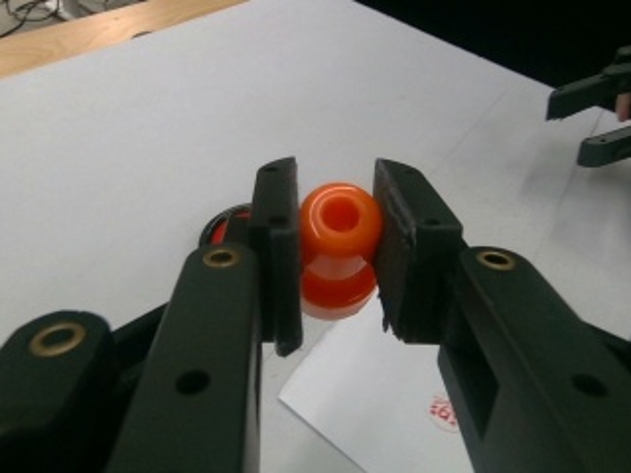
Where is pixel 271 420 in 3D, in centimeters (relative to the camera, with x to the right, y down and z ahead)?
(-2.0, 8.2, 18.9)

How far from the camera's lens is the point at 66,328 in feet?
0.197

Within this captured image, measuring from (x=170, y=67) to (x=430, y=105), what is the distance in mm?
238

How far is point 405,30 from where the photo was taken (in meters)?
0.514

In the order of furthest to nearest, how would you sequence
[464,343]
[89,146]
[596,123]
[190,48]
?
[596,123] → [190,48] → [89,146] → [464,343]

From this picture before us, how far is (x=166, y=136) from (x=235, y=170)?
0.059 metres

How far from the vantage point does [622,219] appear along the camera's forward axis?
33.9 centimetres

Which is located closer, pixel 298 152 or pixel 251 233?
pixel 251 233

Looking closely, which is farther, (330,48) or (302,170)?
(330,48)

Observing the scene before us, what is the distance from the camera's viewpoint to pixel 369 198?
105 mm

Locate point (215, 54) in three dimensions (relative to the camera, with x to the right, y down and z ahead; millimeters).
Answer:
(-93, -171, 397)

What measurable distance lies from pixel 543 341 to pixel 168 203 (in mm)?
241

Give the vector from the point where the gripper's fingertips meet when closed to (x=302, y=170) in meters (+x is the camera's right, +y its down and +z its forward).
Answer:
(-0.012, -0.043, 0.201)

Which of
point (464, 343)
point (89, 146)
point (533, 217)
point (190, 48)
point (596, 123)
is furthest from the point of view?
point (596, 123)

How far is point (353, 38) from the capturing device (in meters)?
0.473

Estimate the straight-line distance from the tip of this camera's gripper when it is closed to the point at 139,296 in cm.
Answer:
14.9

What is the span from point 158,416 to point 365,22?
0.543 metres

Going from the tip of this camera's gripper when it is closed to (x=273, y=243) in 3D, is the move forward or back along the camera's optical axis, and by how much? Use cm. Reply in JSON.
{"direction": "back", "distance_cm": 2.8}

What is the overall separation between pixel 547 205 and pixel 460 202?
7.4 cm

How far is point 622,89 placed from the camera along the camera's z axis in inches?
12.31

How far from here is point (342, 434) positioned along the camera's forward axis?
7.52 inches

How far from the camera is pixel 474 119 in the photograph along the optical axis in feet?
1.317

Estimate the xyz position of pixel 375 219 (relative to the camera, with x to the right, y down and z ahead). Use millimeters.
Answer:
(14, -4, 102)

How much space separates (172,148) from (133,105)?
6.1 cm

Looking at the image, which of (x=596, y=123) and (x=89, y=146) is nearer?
(x=89, y=146)

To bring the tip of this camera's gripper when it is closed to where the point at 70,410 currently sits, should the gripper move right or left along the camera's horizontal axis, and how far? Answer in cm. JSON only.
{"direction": "left", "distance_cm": 3.1}

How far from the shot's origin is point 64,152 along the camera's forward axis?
276 millimetres
